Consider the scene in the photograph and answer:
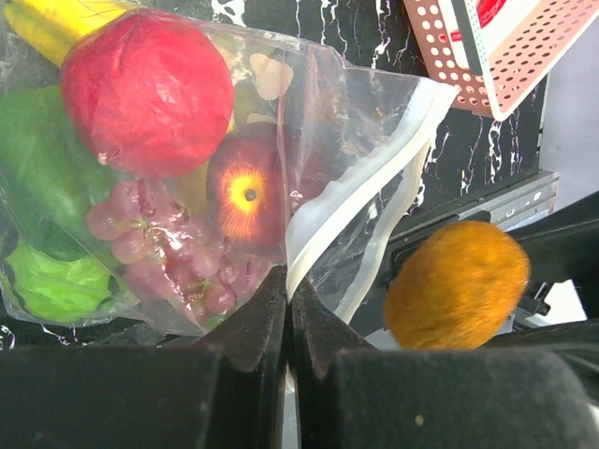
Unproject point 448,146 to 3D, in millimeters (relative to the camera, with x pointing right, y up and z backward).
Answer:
(190, 100, -518)

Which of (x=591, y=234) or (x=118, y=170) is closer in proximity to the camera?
(x=591, y=234)

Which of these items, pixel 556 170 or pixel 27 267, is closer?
pixel 27 267

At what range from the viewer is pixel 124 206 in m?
0.198

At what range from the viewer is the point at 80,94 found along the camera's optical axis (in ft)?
0.581

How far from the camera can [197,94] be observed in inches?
7.23

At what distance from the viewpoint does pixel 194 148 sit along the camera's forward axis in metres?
0.190

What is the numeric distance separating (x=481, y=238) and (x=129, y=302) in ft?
0.692

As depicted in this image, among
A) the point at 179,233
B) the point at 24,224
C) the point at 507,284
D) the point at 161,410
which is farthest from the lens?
the point at 24,224

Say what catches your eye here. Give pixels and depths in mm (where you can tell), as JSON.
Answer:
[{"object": "red fruit", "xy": [147, 92], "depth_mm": 174}, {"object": "red-yellow apple", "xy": [246, 192]}, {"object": "whitish zipper", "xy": [363, 200]}]

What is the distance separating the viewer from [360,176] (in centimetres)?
12.7

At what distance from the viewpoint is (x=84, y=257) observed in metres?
0.235

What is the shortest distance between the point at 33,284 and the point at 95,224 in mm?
76

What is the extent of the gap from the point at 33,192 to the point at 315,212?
18.4 centimetres

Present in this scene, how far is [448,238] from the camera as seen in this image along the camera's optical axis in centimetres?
15.6

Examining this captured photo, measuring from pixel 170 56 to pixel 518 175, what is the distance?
612 millimetres

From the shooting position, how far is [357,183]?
125 mm

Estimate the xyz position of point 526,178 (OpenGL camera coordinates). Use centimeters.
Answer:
(37.1, 7.6, -66.3)
